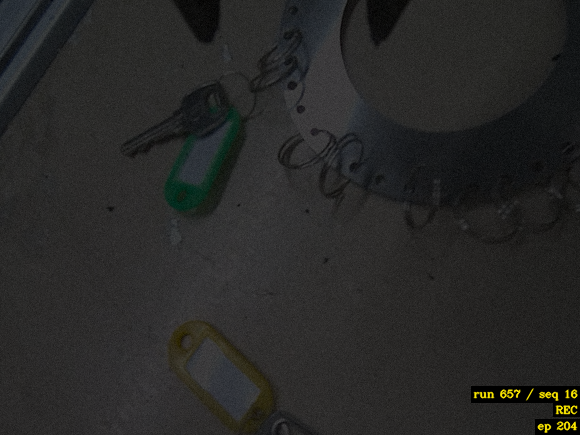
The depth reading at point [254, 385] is 15.9 cm.
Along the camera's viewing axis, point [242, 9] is 21.9 cm out.
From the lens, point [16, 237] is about 20.7 cm away.
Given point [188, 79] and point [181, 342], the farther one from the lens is point [188, 79].
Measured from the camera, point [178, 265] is 18.4 cm away.
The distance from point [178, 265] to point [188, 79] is 8.2 cm.
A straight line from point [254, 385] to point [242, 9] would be 15.9 cm long.
